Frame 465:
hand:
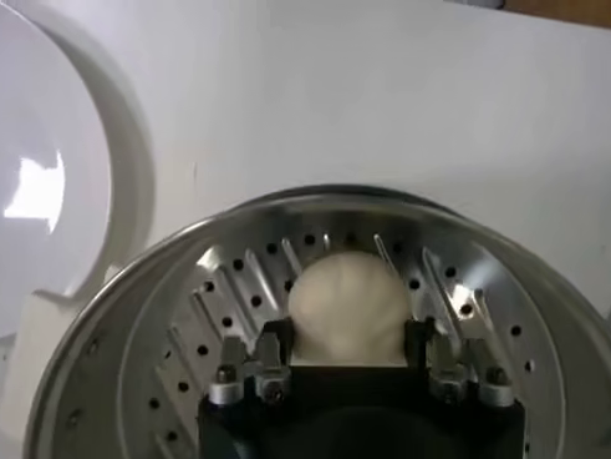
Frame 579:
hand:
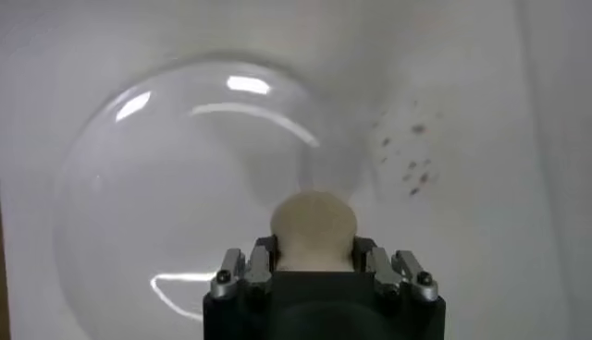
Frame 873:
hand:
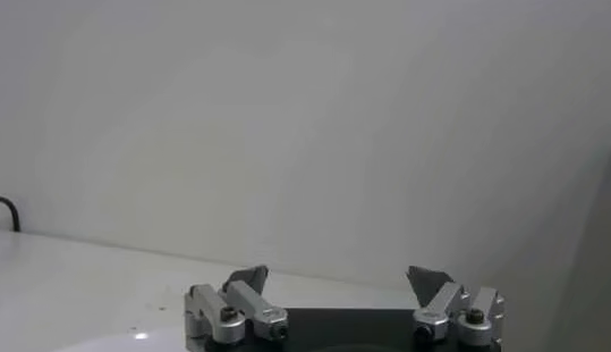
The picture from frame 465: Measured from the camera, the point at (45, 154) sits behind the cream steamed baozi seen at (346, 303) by 0.177 metres.
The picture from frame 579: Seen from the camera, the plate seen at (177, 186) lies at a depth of 0.317 metres.
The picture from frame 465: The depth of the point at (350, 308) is 0.217 metres.
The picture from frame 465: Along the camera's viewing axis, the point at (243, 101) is 0.378 metres out.
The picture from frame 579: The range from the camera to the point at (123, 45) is 0.321 metres.
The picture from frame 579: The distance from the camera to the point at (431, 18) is 0.352 metres.
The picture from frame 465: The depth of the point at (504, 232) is 0.371 metres.
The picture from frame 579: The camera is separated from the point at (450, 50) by 0.352 metres.
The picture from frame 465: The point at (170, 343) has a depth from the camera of 0.263 metres.
